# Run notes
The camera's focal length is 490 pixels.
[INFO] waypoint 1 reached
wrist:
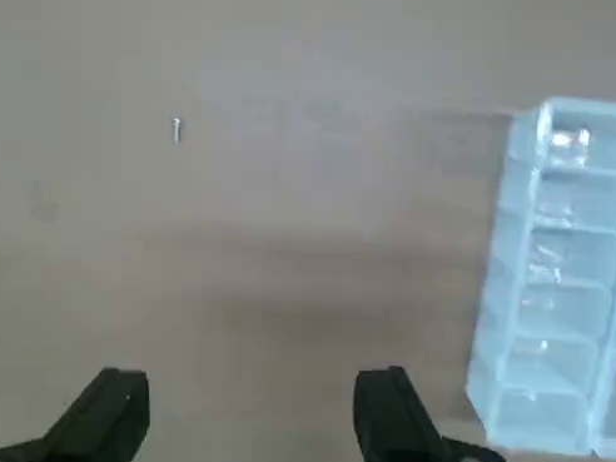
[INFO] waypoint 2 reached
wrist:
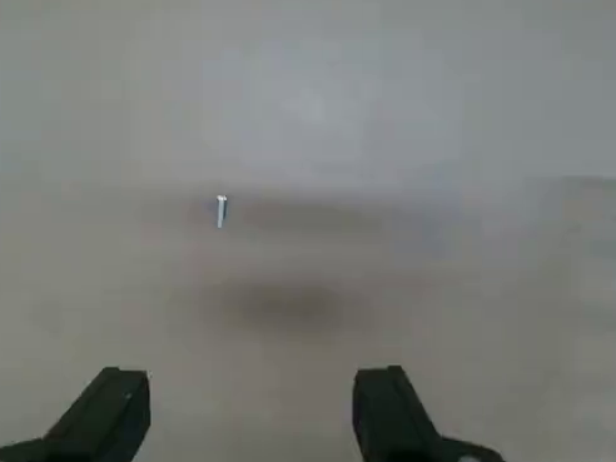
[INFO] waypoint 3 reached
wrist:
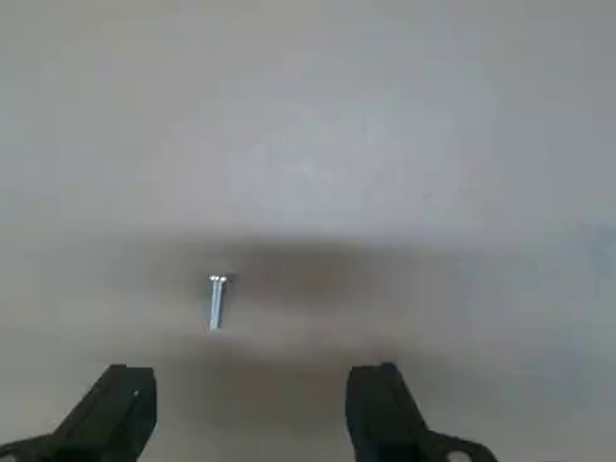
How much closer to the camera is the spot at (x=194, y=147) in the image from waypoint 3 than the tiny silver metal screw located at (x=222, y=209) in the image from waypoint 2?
169 millimetres
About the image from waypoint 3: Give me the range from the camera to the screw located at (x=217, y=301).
roughly 240 millimetres
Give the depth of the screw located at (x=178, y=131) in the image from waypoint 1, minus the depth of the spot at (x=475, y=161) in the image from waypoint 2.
155 millimetres
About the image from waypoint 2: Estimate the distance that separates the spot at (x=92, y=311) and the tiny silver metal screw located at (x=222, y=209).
roughly 148 millimetres
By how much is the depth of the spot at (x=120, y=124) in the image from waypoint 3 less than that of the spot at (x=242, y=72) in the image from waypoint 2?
150 millimetres
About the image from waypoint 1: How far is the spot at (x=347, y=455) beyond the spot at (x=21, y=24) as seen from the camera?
roughly 89 millimetres
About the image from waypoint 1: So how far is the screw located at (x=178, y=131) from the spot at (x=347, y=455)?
roughly 457 millimetres
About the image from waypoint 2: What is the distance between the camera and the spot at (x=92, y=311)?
roughly 420 millimetres
